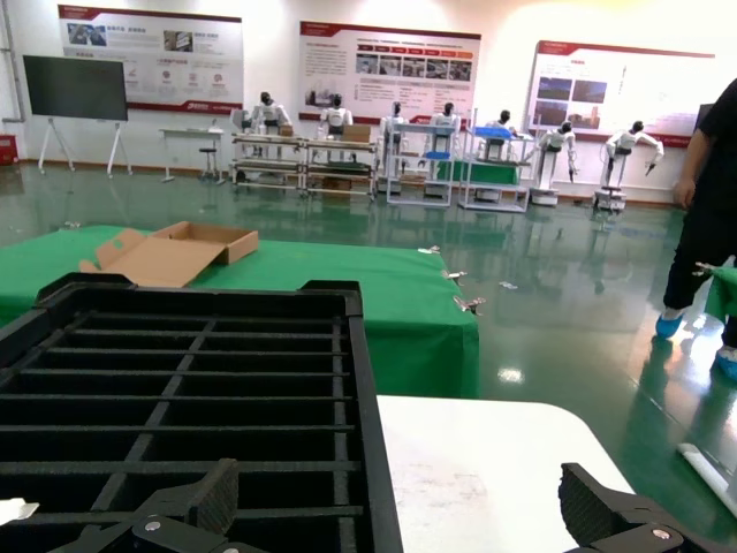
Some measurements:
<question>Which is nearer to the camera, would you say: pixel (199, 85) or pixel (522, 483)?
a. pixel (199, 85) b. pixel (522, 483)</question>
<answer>b.</answer>
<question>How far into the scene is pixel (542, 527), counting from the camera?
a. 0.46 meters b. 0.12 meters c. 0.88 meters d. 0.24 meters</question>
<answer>a.</answer>
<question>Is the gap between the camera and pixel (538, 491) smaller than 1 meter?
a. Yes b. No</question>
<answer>a.</answer>
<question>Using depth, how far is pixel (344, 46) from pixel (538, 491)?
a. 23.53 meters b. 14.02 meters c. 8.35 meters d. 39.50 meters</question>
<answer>c.</answer>
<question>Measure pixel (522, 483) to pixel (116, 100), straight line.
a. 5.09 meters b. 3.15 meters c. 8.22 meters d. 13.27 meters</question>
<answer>c.</answer>
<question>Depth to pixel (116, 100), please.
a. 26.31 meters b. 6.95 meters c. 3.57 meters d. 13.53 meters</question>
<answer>b.</answer>
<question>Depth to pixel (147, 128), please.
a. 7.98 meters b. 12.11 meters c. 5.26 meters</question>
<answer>a.</answer>
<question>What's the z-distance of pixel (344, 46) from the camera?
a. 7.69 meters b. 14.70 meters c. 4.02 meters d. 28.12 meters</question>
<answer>a.</answer>
